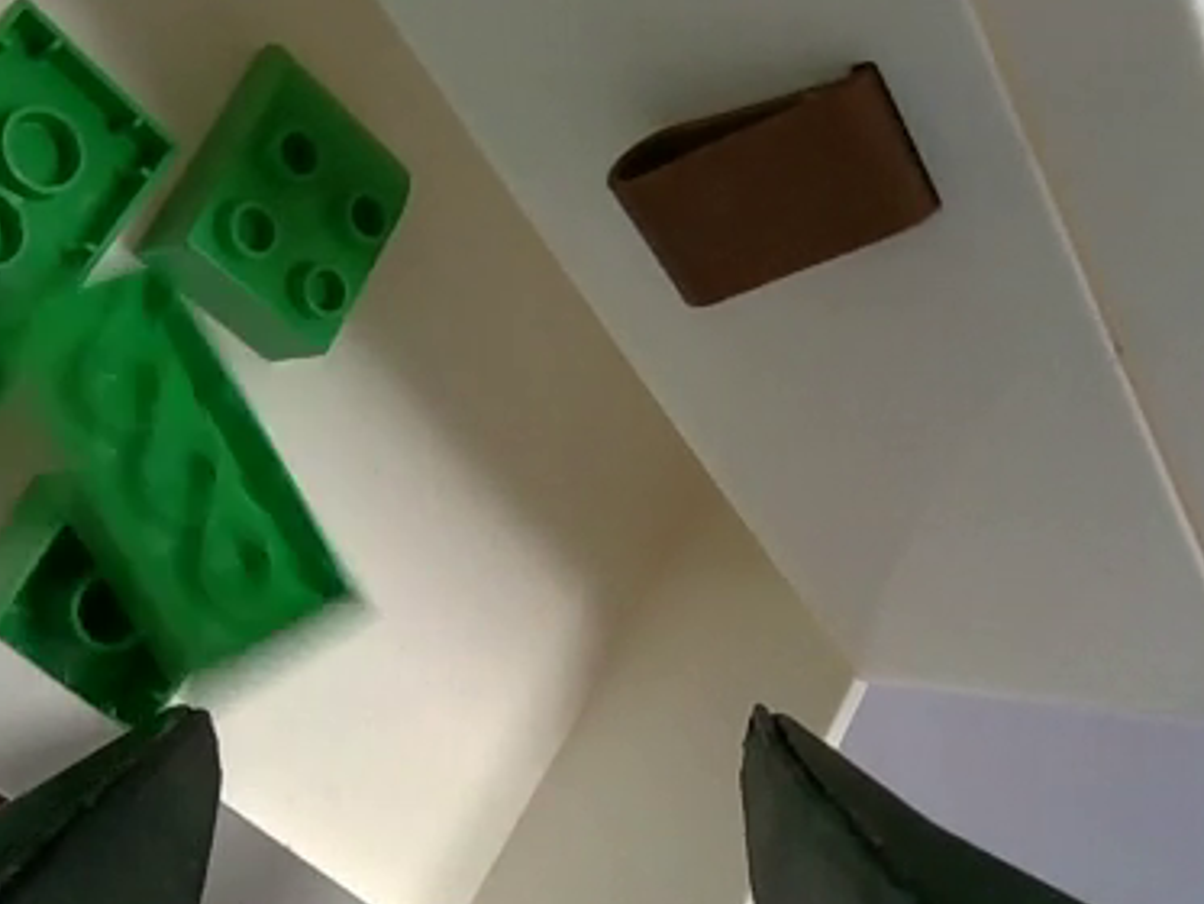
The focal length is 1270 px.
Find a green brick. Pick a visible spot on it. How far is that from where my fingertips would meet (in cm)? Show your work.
Where the fingertips would meet: pixel (476, 737), depth: about 14.9 cm
Green brick: pixel (288, 205), depth: about 21.4 cm
Ahead = object depth - fingertip depth = 21.4 - 14.9 = 6.5 cm
Right of the fingertips: about -3.5 cm
Down from the fingertips: about -8.3 cm
Straight-line distance = sqrt(ahead^2 + right^2 + down^2) = sqrt(6.5^2 + (-3.5)^2 + (-8.3)^2) = 11.1 cm
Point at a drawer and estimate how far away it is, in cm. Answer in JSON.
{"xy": [482, 844], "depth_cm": 27.9}
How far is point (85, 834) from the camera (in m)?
0.105
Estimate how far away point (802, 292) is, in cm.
16.9
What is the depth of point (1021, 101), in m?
0.129
